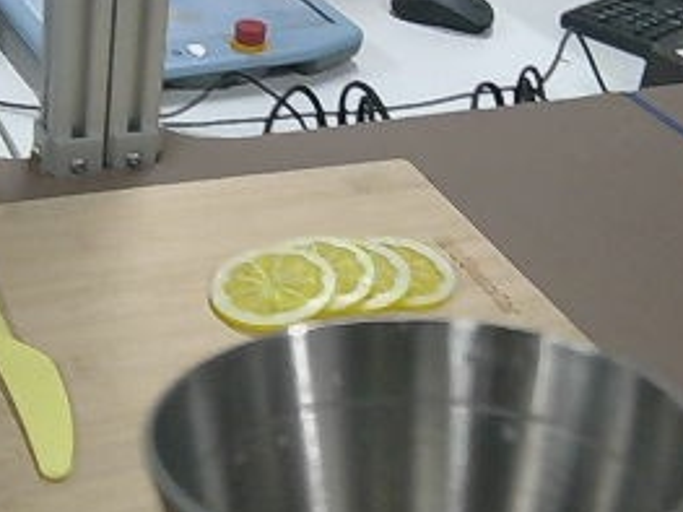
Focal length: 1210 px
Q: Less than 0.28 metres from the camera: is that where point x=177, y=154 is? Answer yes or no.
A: No
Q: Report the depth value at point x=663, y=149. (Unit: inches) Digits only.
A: 31.7
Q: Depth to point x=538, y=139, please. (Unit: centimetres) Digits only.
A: 79.4
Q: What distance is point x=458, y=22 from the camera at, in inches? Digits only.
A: 47.6
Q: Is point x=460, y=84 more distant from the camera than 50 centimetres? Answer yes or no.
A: Yes
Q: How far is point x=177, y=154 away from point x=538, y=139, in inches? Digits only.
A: 9.8
